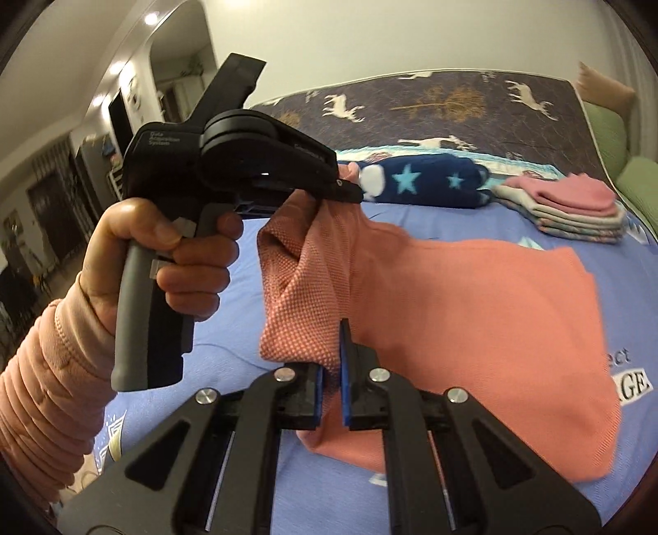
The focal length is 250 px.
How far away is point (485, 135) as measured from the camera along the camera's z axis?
798 millimetres

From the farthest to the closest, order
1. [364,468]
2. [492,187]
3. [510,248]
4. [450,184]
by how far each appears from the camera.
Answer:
[492,187] → [450,184] → [510,248] → [364,468]

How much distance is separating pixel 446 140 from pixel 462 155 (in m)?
0.12

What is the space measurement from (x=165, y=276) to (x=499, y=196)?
55.7 cm

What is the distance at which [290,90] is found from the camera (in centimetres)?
133.2

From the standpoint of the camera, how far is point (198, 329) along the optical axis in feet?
0.87

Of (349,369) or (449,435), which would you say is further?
(349,369)

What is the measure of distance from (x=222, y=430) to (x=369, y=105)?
1.31 meters

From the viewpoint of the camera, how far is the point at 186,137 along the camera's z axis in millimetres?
87

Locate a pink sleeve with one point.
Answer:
(45, 391)

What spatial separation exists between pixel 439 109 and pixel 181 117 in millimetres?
3791

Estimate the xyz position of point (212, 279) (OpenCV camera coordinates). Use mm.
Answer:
(-60, 9, 121)

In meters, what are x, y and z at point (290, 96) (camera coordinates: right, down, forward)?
(-0.232, -0.977, 1.266)

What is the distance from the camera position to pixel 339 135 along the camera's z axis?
3.600 ft

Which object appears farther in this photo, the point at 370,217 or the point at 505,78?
the point at 505,78

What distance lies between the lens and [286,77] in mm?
1291

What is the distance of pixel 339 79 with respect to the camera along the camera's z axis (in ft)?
3.85

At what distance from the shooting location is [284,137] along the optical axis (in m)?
0.11
